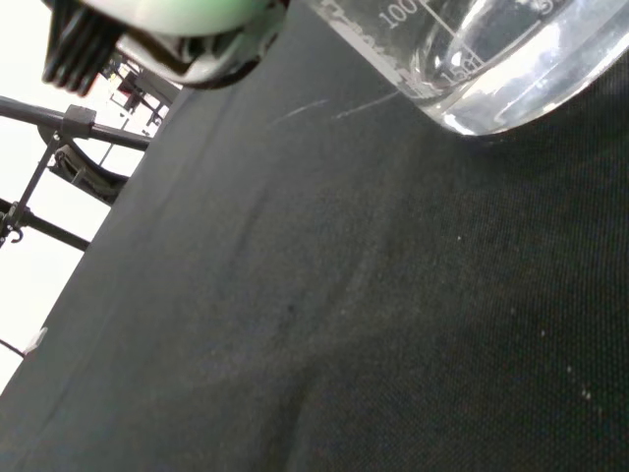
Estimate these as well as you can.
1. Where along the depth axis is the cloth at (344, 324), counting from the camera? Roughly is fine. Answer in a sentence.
In this image, the depth of the cloth at (344, 324) is roughly 15 centimetres.
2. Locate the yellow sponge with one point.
I don't see any yellow sponge in this image.
